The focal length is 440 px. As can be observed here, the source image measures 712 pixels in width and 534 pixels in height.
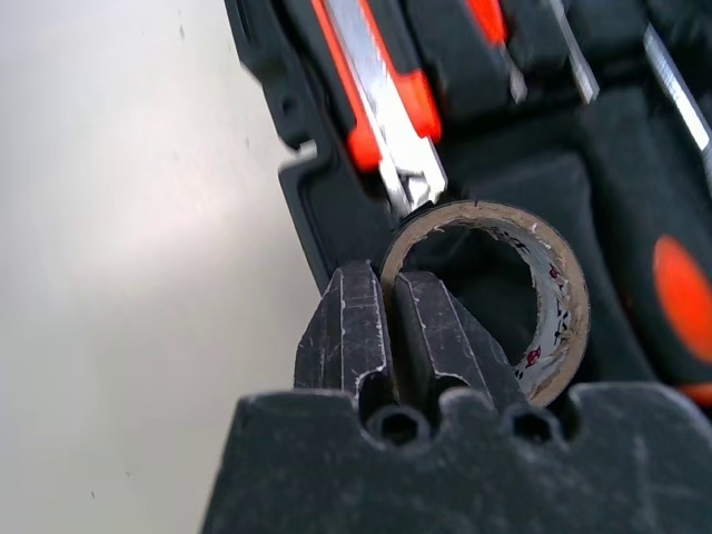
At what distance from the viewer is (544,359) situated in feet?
0.39

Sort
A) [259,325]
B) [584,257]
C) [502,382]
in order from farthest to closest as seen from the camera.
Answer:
[259,325]
[584,257]
[502,382]

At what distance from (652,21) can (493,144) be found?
6.2 cm

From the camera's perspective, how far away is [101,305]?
6.17 inches

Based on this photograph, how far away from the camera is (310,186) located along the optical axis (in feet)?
0.44

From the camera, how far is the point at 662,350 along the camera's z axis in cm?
11.8

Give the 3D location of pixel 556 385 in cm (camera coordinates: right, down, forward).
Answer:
(5.1, 3.0, 10.8)

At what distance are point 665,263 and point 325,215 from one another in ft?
0.32

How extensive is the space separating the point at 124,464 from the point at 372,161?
0.430 ft

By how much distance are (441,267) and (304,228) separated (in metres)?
0.04

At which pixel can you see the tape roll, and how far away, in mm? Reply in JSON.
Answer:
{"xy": [542, 293], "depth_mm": 123}

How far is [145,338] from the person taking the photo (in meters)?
0.15

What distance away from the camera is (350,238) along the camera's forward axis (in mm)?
130

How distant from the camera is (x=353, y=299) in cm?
8.4

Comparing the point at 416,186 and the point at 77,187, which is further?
the point at 77,187

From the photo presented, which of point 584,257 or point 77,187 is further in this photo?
point 77,187

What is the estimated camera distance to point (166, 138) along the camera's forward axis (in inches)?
6.53

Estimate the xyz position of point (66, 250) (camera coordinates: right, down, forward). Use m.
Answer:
(-0.107, -0.005, 0.162)
